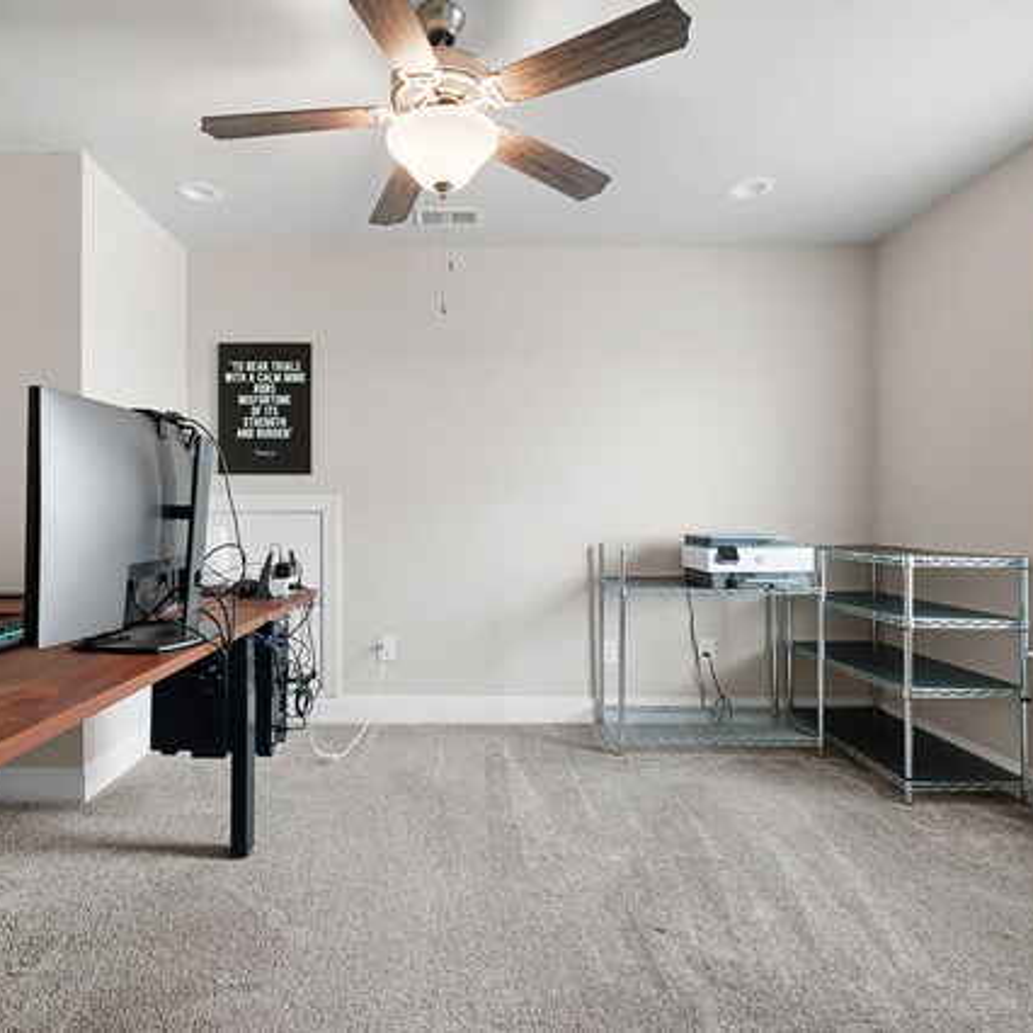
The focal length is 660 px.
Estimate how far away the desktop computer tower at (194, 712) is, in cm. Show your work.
Opposite edges: (216, 653), (215, 758)
Physical size ≈ 34.2 cm
Apparent size = √((216 − 215)² + (758 − 653)²) = 105 px
Depth = focal length × physical size ÷ apparent size = 660 × 34.2 ÷ 105 = 215.0 cm
